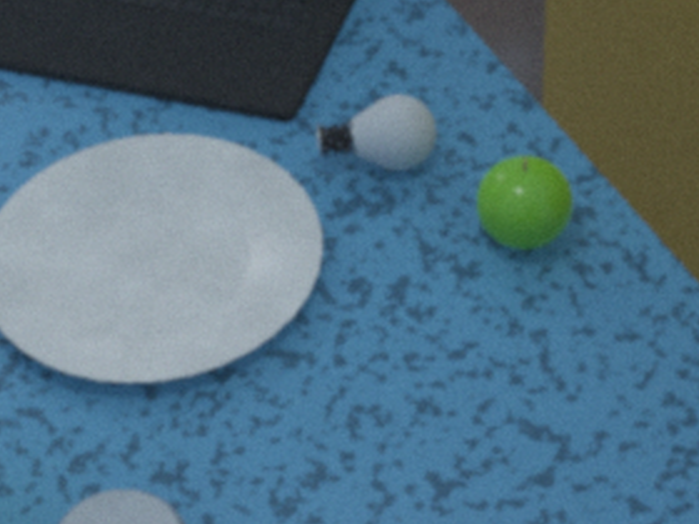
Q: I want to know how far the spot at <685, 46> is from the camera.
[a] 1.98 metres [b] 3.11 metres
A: a
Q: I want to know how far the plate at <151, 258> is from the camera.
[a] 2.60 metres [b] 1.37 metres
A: b
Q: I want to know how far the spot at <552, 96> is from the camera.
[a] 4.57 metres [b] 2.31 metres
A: b
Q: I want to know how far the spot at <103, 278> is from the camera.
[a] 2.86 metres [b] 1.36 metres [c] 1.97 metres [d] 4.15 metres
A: b
